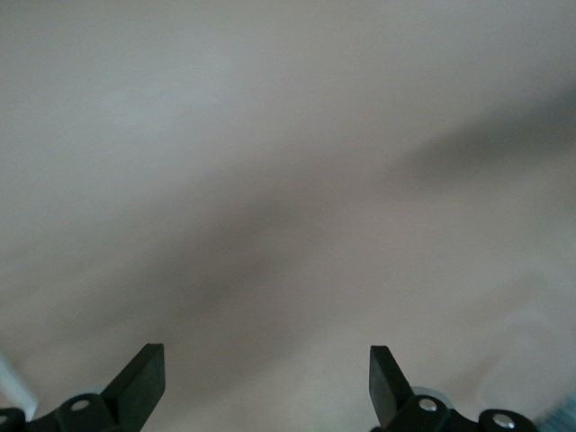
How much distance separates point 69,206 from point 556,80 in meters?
0.787

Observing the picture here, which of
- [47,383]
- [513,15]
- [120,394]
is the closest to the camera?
[120,394]

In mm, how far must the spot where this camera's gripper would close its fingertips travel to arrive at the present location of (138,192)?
360

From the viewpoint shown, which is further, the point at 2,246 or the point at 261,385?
the point at 261,385

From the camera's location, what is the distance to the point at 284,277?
542 mm

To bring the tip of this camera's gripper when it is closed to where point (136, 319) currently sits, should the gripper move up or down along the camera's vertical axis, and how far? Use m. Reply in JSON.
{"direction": "down", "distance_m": 0.080}

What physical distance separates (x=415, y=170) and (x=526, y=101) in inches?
9.40

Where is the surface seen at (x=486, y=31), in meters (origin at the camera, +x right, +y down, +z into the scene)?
(0.305, -0.293, 0.538)

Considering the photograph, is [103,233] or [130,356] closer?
[103,233]

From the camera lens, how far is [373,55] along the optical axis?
500 mm

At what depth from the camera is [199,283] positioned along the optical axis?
506 mm

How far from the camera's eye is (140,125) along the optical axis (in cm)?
43.7

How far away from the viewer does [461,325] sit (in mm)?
668

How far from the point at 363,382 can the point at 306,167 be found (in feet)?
1.342

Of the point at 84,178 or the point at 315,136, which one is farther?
the point at 315,136

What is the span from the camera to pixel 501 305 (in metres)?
0.685

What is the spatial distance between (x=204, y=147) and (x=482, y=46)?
459 millimetres

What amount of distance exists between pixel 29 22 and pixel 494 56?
2.098 feet

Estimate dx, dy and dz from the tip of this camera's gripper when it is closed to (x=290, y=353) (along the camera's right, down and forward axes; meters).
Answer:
(0.009, 0.158, 0.412)

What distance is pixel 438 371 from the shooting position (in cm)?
67.8

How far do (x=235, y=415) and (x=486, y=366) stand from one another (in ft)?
1.685

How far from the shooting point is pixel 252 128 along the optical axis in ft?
1.564

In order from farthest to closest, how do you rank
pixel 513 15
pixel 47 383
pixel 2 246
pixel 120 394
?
pixel 513 15
pixel 47 383
pixel 2 246
pixel 120 394

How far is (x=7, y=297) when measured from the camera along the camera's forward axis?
17.29 inches

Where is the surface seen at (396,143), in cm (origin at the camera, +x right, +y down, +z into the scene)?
(16.5, -11.9, 54.3)

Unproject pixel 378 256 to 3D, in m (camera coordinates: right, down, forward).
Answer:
(0.146, 0.062, 0.581)

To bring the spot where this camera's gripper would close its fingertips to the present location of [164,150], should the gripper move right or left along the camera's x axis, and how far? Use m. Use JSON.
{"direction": "left", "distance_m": 0.154}
